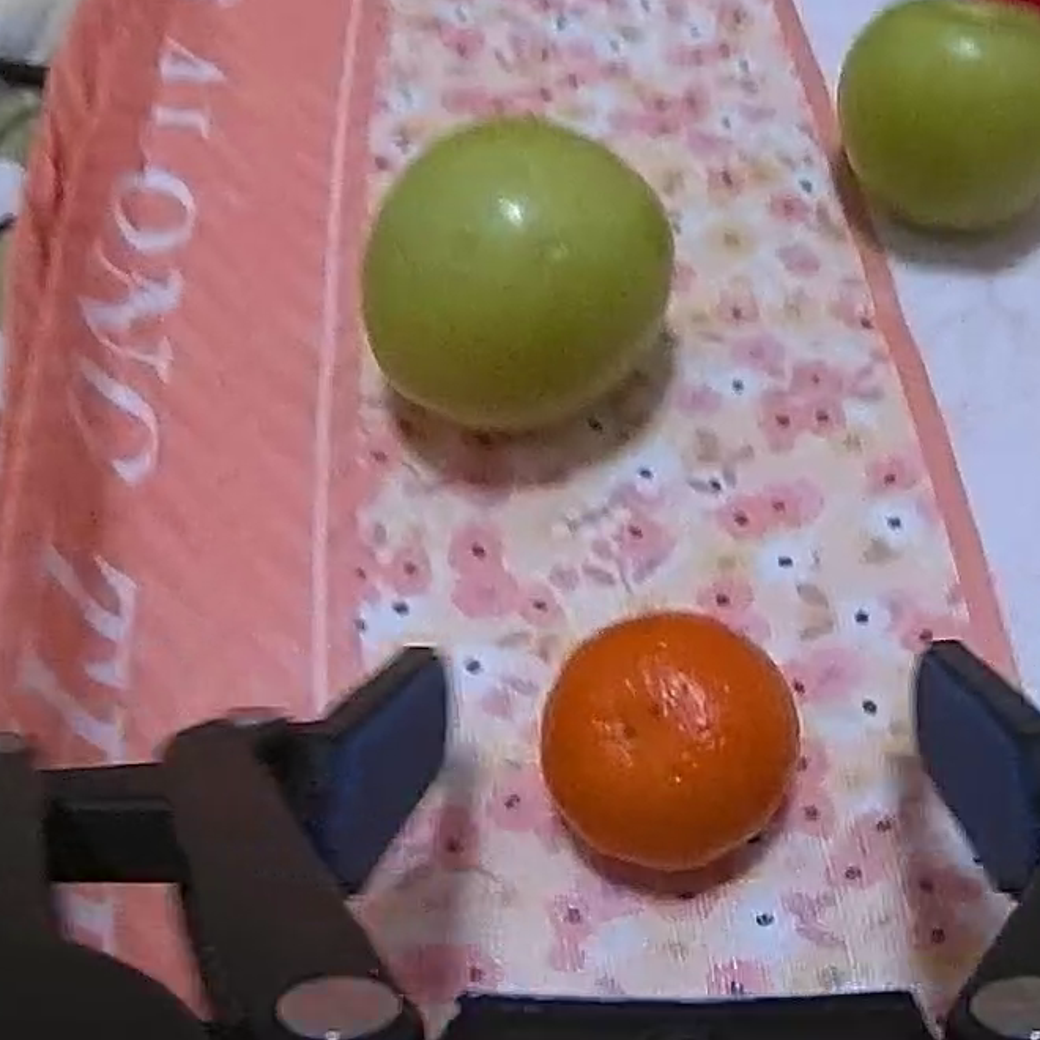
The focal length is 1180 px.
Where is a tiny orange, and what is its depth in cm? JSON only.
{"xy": [667, 724], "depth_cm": 15.4}
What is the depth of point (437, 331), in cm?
18.6
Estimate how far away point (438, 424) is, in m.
0.216
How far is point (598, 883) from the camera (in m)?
0.168
